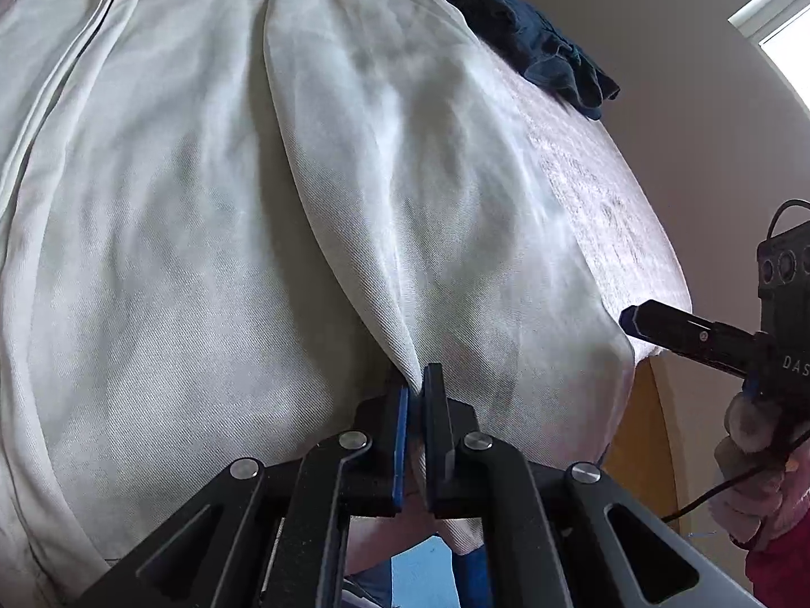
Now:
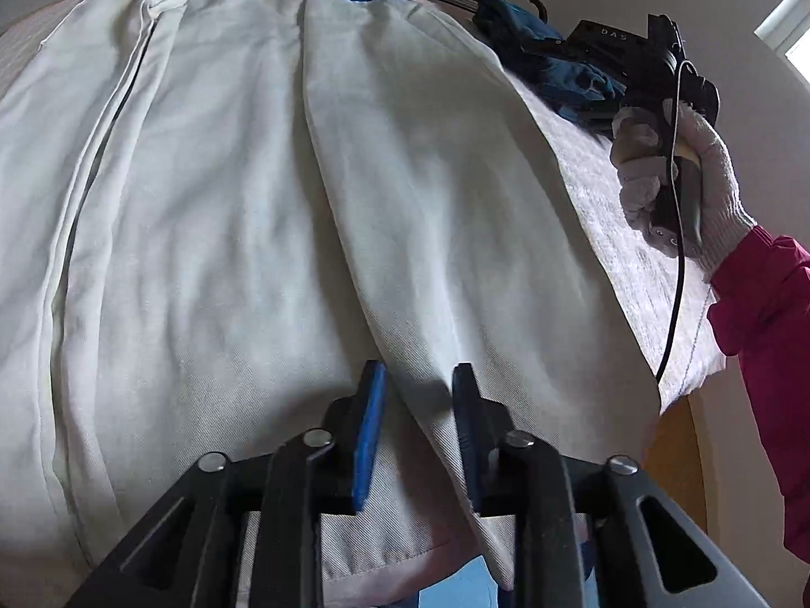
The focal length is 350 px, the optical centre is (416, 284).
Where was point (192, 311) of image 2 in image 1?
[139, 226]
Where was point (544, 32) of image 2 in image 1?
[513, 1]
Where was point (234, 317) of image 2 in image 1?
[181, 232]
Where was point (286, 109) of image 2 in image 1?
[250, 46]
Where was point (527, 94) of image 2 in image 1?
[493, 55]
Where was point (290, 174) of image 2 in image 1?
[249, 100]
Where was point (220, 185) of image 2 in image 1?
[178, 109]
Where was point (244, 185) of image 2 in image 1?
[202, 109]
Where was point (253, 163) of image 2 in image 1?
[213, 90]
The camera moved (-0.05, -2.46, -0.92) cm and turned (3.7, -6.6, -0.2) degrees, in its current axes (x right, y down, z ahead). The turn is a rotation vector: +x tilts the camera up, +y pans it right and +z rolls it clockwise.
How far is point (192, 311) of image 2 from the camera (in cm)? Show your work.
In image 1: (139, 226)
Lens distortion: too large to triangulate
Estimated depth ≈ 11.5 cm
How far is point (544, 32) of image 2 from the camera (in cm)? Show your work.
In image 1: (513, 1)
Lens distortion: too large to triangulate
Estimated depth ≈ 39.9 cm
